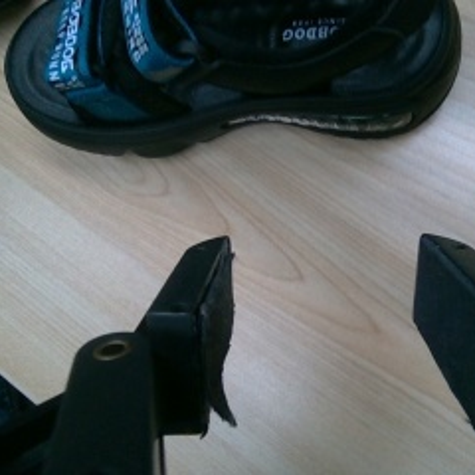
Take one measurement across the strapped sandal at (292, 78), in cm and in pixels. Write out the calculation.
True size ≈ 18.4 cm
Opposite edges: (6, 78), (454, 78)
Size in the image = 454 - 6 = 448 px
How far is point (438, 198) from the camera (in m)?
0.187
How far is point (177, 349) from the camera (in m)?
0.071
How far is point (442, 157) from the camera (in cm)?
18.9
